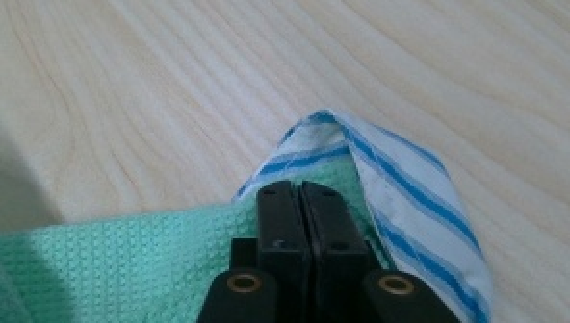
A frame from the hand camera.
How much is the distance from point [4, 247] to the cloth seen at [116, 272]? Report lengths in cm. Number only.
2.6
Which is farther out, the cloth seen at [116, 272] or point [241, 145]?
point [241, 145]
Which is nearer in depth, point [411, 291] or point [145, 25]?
point [411, 291]
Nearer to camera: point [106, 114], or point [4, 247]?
point [4, 247]
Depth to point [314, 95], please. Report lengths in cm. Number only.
13.4
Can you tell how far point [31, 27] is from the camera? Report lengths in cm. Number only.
13.7
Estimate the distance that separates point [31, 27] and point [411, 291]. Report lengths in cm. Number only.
14.3
